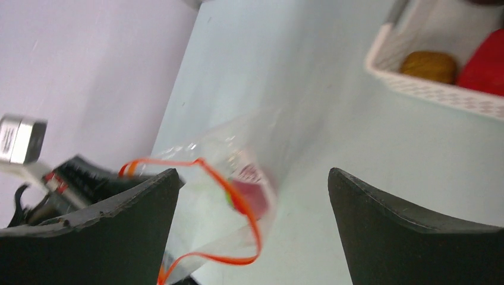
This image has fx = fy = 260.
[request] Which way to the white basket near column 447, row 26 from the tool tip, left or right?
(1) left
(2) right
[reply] (2) right
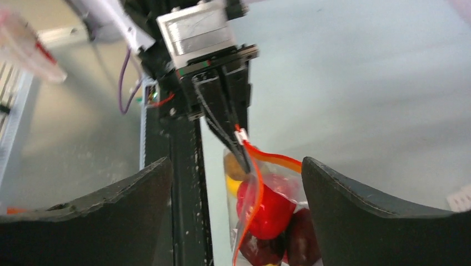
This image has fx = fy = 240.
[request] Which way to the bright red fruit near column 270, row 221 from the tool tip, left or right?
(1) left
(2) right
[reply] (2) right
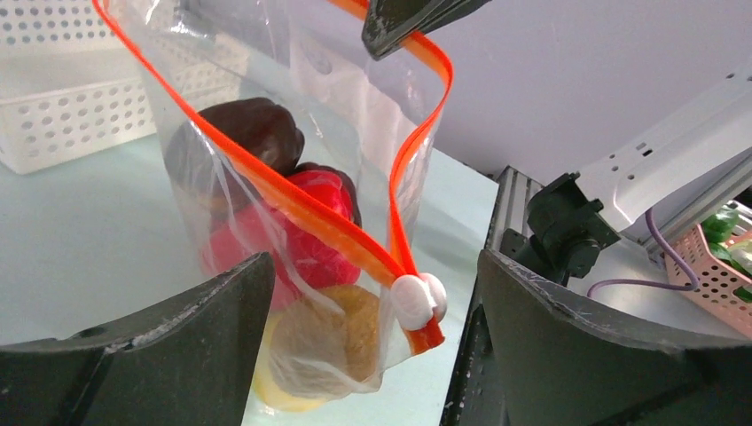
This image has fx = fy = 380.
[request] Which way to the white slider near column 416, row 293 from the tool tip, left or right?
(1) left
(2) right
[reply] (2) right
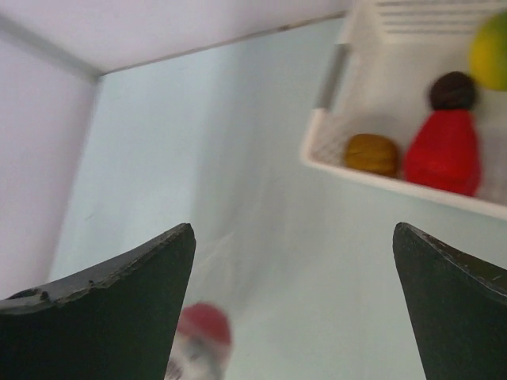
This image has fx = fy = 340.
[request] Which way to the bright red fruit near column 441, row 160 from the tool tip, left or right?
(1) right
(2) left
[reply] (1) right
